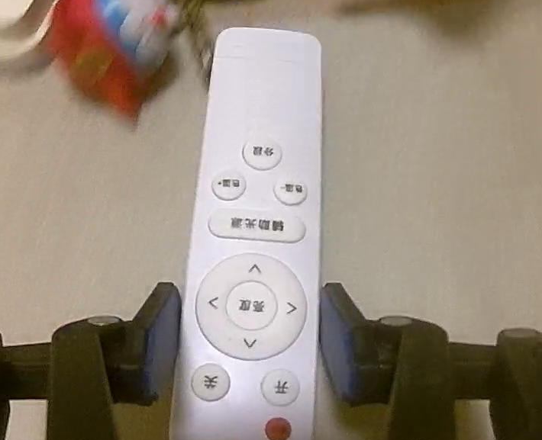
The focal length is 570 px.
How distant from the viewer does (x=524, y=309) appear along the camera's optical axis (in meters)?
0.17

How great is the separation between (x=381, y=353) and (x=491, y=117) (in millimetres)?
143

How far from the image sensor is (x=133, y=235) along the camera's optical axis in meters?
0.18

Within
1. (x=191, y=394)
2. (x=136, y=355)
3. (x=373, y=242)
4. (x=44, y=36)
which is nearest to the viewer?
(x=136, y=355)

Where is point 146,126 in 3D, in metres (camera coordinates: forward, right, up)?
(0.204, -0.046, 0.034)

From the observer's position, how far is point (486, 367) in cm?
9.4

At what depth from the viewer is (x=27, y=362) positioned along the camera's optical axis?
0.09 m

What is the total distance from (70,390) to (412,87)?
0.18m

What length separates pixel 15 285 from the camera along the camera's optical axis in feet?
0.57

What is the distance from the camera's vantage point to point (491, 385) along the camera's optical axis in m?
0.09

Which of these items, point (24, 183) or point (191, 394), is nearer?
point (191, 394)

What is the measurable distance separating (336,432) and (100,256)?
0.09 metres

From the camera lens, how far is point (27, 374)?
92mm

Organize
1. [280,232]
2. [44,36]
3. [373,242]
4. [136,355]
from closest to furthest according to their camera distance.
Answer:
[136,355], [280,232], [373,242], [44,36]

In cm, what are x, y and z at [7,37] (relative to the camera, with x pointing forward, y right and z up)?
(20.0, -10.4, 7.0)

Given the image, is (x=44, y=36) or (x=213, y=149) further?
(x=44, y=36)

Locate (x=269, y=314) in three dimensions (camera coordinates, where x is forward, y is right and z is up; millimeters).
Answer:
(143, 0, -24)

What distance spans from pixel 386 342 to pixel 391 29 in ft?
0.55

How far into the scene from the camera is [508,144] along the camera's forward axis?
20.5cm

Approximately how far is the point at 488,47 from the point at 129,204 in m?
0.16

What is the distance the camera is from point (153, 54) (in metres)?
0.19

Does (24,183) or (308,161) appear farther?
(24,183)

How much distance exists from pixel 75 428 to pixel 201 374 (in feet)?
0.22
